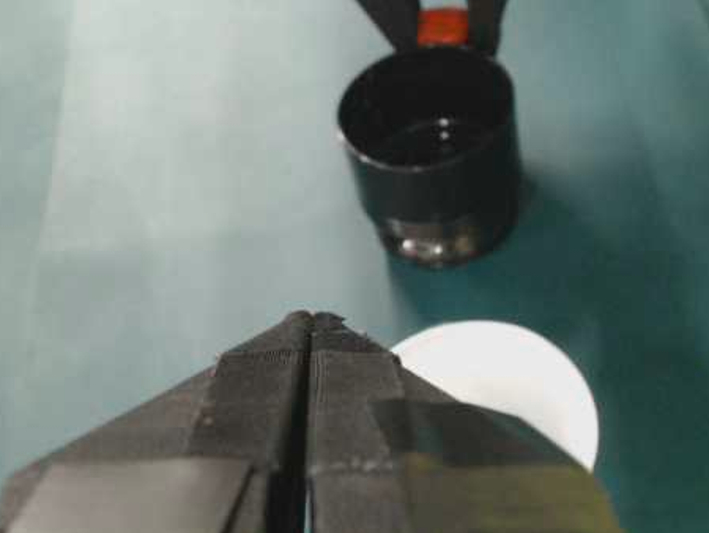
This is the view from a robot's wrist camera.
viewer distance to the spot at (x=574, y=278) (cm): 41.5
the spot at (x=629, y=428) distance from viewpoint (cm): 36.7
the spot at (x=574, y=278) → the spot at (x=197, y=172) length (cm): 19.7
d(the spot at (x=629, y=428), the spot at (x=298, y=256)) (cm): 16.8
the spot at (x=180, y=406) observed depth (cm): 8.6
the spot at (x=159, y=223) observed depth (cm): 48.2
the spot at (x=139, y=172) depth estimate (cm): 50.8
